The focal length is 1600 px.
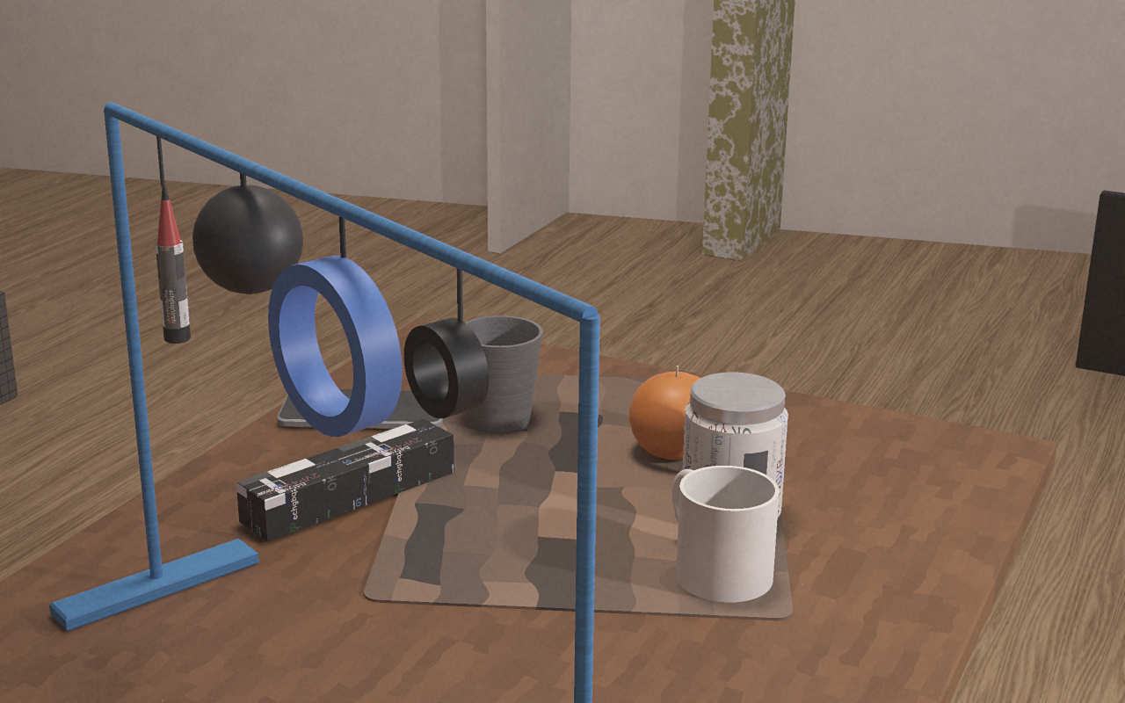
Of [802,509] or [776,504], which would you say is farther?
[802,509]

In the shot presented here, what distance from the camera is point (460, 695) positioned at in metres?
1.111

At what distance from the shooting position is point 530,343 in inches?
57.61

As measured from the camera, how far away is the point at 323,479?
132.4 cm

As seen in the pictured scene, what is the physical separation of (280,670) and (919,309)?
2905mm

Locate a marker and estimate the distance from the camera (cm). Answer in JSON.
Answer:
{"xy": [171, 276], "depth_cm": 107.5}

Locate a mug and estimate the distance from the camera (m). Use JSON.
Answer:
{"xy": [725, 537], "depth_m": 1.203}

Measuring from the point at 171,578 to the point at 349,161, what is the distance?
347.0cm

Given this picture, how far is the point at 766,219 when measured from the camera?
13.990ft

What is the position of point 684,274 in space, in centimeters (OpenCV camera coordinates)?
(30.7, -19.4, 404.0)

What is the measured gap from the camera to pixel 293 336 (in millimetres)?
935

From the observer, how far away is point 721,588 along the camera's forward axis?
1220 millimetres

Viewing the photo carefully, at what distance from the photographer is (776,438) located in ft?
4.264

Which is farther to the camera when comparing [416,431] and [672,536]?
[416,431]

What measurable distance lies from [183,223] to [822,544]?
335.2 centimetres

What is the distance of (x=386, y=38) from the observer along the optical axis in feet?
14.591

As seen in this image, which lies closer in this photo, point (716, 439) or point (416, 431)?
point (716, 439)

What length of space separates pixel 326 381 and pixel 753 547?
1.351 ft

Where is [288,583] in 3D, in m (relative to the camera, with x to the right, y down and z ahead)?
(-0.213, 0.180, 1.248)
